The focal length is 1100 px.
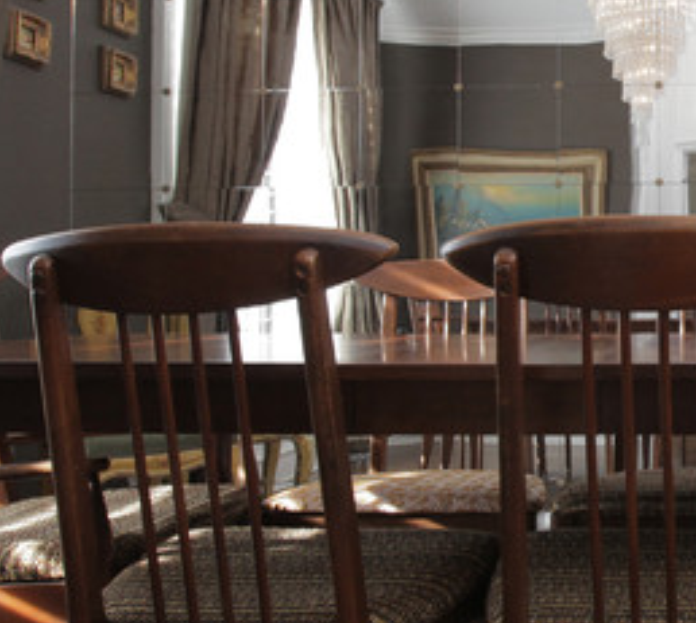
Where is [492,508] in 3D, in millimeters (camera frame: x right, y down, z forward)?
(305, 408, 2301)

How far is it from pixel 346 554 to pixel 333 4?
3.48 meters

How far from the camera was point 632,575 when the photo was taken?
129 centimetres

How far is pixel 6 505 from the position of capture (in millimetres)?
2352

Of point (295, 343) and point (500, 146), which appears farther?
point (500, 146)

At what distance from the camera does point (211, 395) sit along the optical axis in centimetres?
166

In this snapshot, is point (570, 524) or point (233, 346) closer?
point (233, 346)

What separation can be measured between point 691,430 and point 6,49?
3.07 meters

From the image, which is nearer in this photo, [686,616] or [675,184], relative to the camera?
[686,616]

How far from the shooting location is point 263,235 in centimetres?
128

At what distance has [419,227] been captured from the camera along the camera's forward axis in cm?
451

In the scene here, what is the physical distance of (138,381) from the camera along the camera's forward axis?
1615 mm

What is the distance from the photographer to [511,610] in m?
1.36

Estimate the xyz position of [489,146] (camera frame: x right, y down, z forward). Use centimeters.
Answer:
(58, -67, 443)

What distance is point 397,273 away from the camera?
2.91 meters

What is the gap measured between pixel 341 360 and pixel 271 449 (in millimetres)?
2438

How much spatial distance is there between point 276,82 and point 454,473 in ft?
8.02

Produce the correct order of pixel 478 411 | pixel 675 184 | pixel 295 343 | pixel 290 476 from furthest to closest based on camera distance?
pixel 290 476, pixel 675 184, pixel 295 343, pixel 478 411

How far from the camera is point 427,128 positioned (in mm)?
4468

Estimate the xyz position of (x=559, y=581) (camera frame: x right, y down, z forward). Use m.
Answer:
(0.29, 0.37, 1.50)

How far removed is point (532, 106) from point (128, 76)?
1.62 m

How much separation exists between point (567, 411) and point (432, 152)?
3054 mm

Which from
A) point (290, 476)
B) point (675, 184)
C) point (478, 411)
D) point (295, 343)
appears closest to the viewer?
point (478, 411)
